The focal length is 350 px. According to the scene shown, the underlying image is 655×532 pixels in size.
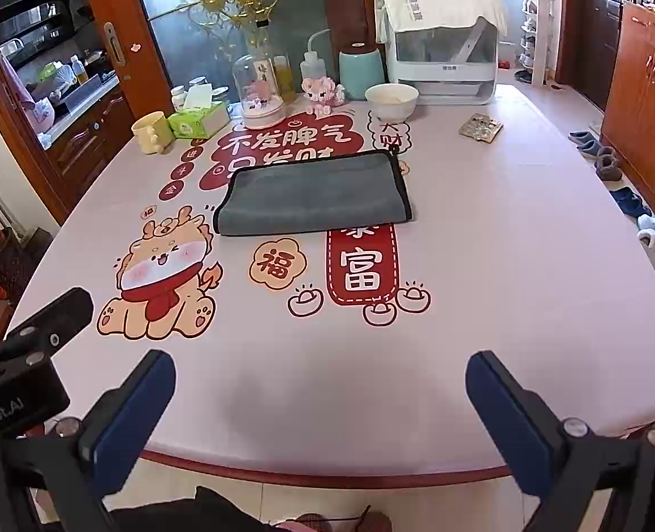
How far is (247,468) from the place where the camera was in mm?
313

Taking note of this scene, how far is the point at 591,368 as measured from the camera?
0.307 metres

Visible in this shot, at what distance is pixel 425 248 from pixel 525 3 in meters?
3.202

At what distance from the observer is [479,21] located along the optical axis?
0.541 m

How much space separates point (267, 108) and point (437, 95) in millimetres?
399

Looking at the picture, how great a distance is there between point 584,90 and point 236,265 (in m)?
3.475

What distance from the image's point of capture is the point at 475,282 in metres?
0.411

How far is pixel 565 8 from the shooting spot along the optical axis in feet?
6.029

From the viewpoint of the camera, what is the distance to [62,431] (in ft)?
0.199

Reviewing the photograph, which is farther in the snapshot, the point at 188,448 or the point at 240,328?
the point at 240,328

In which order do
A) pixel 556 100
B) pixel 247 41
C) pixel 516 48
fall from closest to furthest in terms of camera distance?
pixel 247 41
pixel 556 100
pixel 516 48

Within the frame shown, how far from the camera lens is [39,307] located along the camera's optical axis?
1.606 ft

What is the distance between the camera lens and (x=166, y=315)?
1.460ft

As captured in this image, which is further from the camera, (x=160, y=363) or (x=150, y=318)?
(x=150, y=318)

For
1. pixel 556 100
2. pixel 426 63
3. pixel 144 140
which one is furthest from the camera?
pixel 556 100

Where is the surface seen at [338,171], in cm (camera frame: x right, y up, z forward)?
(1.9, 16.3, 58.3)

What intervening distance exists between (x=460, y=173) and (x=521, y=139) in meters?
0.209

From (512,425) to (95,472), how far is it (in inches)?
4.26

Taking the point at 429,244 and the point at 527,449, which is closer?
the point at 527,449

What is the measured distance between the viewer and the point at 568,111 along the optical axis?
2.083 metres

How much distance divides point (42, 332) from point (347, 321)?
13.26 inches

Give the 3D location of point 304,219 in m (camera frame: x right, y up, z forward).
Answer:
(-0.034, 0.068, 0.504)

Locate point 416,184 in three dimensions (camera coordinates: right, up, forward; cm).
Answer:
(14.8, 13.5, 54.9)
